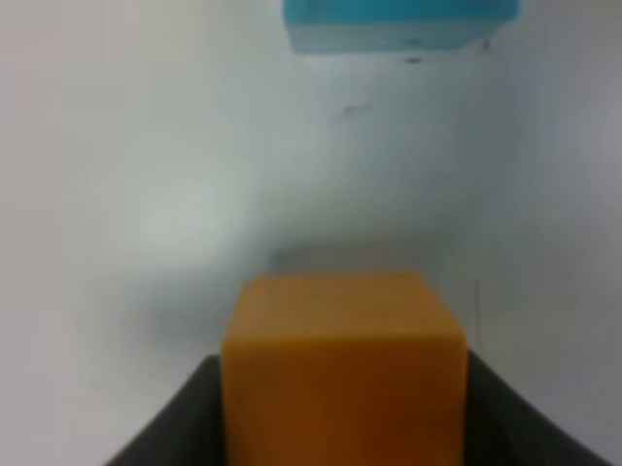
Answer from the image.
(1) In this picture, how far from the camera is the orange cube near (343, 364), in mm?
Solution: 97
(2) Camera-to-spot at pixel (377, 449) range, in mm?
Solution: 99
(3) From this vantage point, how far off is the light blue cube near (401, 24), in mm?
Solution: 110
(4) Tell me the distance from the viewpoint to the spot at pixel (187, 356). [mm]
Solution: 149
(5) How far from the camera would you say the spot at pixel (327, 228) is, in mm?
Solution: 143
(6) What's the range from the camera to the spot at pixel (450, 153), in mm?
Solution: 139
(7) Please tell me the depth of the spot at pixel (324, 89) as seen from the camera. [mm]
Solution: 137
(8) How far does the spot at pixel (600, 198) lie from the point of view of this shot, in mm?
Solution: 140
